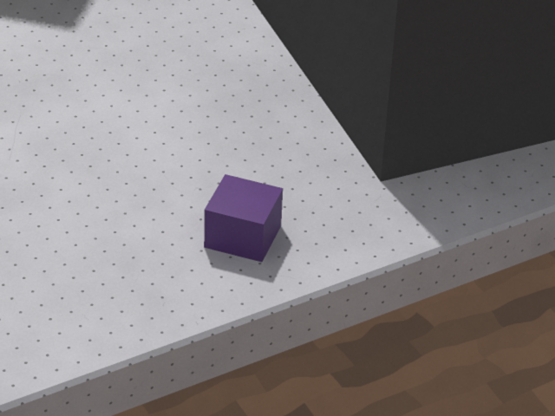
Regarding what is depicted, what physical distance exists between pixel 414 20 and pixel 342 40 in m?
0.066

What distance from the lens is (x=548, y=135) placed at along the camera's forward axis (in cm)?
82.5

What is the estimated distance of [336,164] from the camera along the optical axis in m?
0.808

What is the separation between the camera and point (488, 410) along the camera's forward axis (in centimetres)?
156.3

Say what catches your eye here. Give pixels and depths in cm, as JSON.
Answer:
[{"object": "block", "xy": [243, 217], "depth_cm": 74.2}]

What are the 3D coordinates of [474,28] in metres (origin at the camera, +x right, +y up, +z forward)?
(0.089, 0.081, 0.761)

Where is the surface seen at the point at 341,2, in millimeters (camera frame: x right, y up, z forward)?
(30, 96, 795)

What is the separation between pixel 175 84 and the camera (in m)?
0.853

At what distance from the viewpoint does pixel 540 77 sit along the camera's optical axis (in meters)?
0.797

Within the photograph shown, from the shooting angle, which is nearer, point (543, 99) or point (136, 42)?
point (543, 99)

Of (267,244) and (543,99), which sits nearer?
(267,244)

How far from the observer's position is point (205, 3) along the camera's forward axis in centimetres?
91.0

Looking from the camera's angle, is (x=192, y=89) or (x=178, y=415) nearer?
(x=192, y=89)

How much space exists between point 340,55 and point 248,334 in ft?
0.513

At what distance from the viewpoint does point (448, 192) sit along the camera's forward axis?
31.29 inches

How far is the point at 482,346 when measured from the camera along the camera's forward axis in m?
1.626

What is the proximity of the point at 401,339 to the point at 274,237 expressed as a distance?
0.881 metres

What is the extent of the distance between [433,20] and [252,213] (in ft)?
0.383
